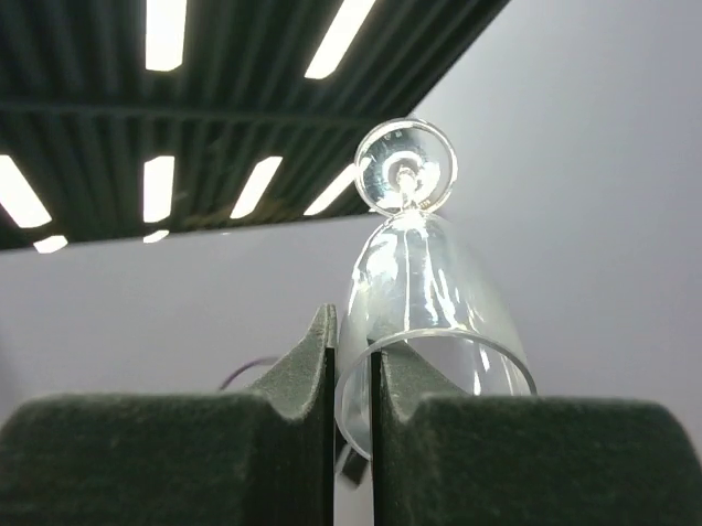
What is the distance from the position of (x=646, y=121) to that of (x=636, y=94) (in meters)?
0.05

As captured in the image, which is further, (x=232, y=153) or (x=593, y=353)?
(x=232, y=153)

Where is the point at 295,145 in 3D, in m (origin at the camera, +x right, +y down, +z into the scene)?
(-0.350, -0.743, 2.748)

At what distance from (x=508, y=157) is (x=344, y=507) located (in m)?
0.77

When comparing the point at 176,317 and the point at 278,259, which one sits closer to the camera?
the point at 176,317

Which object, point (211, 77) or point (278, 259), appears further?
point (211, 77)

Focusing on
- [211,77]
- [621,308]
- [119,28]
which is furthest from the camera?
[211,77]

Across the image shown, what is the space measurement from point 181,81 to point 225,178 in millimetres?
837

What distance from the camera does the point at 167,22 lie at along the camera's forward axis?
172.6cm

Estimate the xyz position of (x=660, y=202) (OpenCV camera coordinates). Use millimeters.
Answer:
(460, -90, 630)

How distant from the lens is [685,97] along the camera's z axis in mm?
601

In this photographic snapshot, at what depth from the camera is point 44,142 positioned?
206.4 centimetres

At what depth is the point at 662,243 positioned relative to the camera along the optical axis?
2.065 ft

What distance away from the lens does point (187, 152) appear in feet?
8.10

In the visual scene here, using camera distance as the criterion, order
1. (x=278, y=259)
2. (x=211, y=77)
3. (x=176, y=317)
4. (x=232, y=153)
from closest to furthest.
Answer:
1. (x=176, y=317)
2. (x=278, y=259)
3. (x=211, y=77)
4. (x=232, y=153)

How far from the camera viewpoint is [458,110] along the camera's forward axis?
92.3 cm

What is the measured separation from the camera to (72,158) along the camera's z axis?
7.242 ft

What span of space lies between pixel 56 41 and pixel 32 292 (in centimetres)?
141.9

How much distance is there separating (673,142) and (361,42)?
1.79 m

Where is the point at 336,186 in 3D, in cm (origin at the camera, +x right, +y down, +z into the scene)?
(-11.1, -57.2, 328.0)

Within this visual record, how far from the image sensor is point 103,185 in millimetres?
2479

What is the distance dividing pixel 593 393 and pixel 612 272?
206 mm

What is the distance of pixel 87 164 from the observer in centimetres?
228.3
